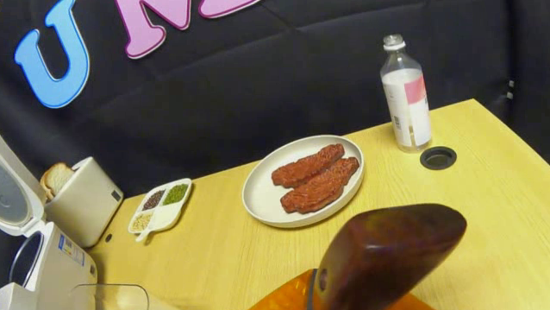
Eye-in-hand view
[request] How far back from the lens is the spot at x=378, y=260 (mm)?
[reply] 55
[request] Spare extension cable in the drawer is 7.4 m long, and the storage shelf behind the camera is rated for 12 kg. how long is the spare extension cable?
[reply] The spare extension cable is 7.4 m long.
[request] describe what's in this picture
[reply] A light wood-look table against a black backdrop holds a white plate of reddish-brown food, a bottle, a small divided dish and a toaster with bread in it, with a glossy dark brown object in the foreground.
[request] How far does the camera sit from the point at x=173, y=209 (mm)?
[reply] 526
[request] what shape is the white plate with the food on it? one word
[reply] Round
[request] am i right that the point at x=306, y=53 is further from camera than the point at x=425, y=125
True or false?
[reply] True
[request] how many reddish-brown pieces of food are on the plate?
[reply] There are two pieces on the plate.
